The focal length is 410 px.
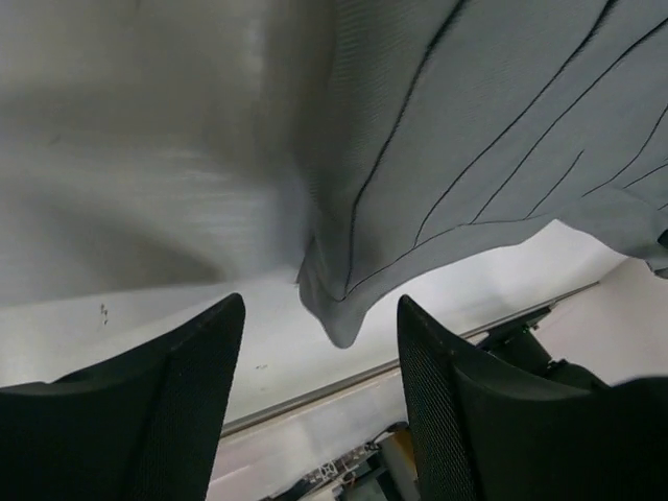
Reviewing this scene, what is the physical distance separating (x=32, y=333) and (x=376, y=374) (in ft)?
1.005

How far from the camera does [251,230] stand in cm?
13.7

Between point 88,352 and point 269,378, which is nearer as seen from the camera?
point 88,352

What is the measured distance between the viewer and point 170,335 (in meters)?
0.103

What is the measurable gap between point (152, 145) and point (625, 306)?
85.5 centimetres

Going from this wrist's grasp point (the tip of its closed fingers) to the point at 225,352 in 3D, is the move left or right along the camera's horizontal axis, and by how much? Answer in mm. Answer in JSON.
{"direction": "left", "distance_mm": 27}

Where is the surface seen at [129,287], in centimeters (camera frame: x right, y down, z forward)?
(-6.5, 1.0, 12.9)

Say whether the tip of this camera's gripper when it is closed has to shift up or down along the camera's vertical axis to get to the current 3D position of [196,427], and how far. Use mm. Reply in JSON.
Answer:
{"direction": "down", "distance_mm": 25}

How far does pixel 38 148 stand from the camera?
8.3 cm

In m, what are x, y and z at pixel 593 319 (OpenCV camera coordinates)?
(0.492, 0.124, 0.770)

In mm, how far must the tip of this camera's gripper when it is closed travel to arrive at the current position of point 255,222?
36

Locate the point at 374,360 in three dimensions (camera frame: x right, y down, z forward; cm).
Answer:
(3.5, 9.3, 36.1)

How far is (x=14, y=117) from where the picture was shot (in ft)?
0.251

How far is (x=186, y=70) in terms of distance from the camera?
8.5 centimetres

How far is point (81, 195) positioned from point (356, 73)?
0.233ft

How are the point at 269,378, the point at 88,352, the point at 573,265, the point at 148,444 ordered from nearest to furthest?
the point at 148,444 < the point at 88,352 < the point at 269,378 < the point at 573,265

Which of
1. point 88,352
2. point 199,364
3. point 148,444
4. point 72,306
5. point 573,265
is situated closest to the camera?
point 148,444

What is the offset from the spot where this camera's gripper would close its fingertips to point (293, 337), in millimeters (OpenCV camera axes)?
(-16, 30, 79)

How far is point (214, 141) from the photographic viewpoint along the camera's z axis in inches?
4.05

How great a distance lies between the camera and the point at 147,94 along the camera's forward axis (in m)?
0.085

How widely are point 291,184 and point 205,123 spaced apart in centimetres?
3.7

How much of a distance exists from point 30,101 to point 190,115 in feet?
0.099

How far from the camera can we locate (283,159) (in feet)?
0.391

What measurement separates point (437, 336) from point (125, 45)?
9.3 centimetres

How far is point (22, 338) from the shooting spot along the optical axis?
123 millimetres

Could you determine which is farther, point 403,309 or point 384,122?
point 403,309
